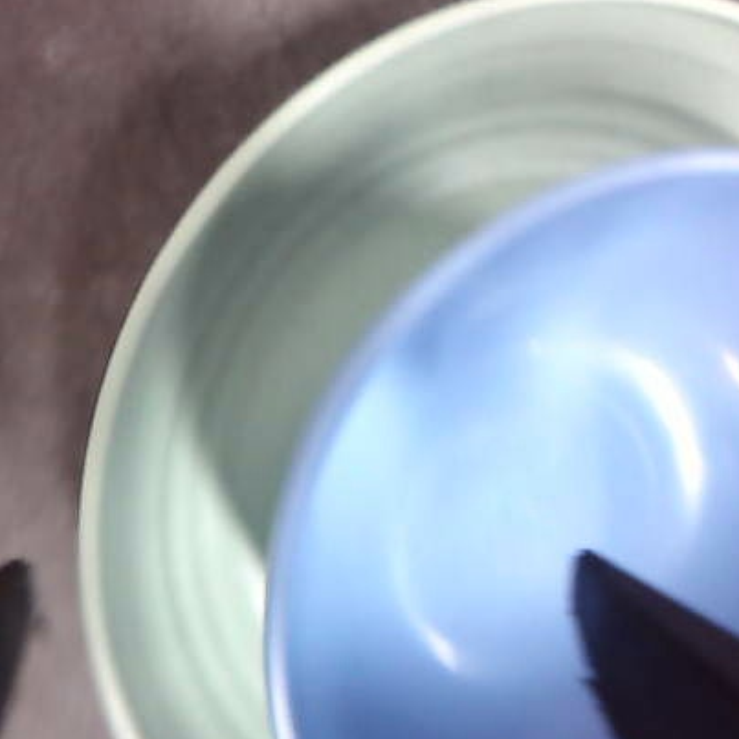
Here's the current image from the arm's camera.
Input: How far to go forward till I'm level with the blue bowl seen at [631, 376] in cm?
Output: 6.2
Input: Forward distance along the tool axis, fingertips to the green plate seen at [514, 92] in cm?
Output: 6.5
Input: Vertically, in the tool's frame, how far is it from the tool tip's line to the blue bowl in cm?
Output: 0.9 up
